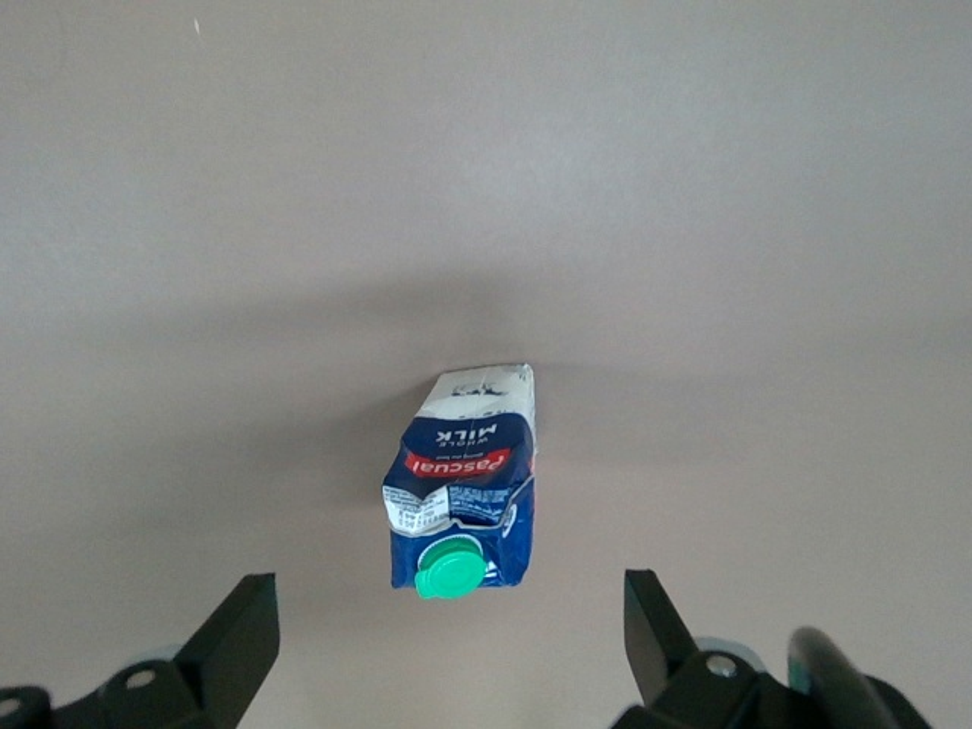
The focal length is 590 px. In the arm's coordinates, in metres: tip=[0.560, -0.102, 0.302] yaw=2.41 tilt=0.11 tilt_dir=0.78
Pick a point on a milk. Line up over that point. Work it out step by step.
Milk: at (463, 486)
Spot straight below the gripper: (474, 354)
Gap right in the image ≈ -0.002 m
Gap up in the image ≈ -0.022 m
Image right, in the arm's axes = (cos(yaw), sin(yaw)) = (cos(2.41), sin(2.41)) = (-0.744, 0.668)
Image up, in the arm's axes = (-sin(yaw), cos(yaw)) = (-0.668, -0.744)
Move = gap right * image right + gap up * image up = -0.002 * (-0.744, 0.668) + (-0.022) * (-0.668, -0.744) = (0.016, 0.015) m
New position = tip + move = (0.560, -0.102) + (0.016, 0.015) = (0.576, -0.087) m
Length of the move = sqrt(0.016^2 + 0.015^2) = 0.022 m
Lined up to begin with (within 0.02 m)? 0.022 >= 0.02, so no
